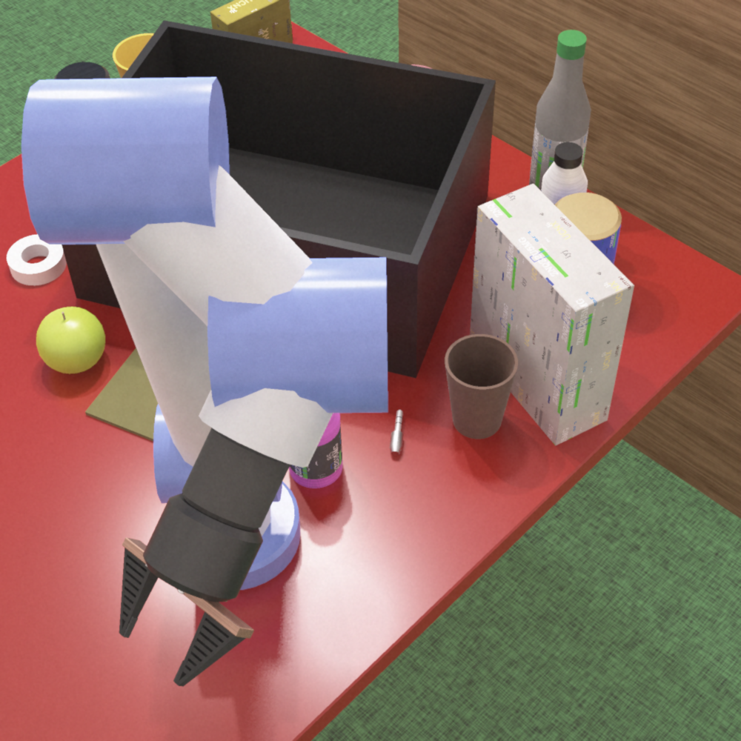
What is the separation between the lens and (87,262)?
1386mm

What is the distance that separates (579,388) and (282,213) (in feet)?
1.526

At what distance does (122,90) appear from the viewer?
2.338ft

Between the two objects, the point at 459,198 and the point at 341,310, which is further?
the point at 459,198

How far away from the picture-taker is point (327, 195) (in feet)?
5.054

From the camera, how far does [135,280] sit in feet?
2.609

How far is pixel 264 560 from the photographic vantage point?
117.2 cm

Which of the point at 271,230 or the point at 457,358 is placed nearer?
the point at 271,230

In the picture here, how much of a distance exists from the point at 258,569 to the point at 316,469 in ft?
0.401

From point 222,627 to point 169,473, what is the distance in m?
0.351

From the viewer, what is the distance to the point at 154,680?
1.134 meters

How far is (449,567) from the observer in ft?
3.949

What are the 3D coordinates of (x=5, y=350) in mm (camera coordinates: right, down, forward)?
(-398, -21, 1391)

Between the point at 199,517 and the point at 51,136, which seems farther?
the point at 199,517

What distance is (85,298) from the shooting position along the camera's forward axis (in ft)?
4.708

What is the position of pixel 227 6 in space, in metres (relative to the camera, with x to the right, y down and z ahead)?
(-0.169, -0.432, 1.515)

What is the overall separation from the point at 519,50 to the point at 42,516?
105.3 cm
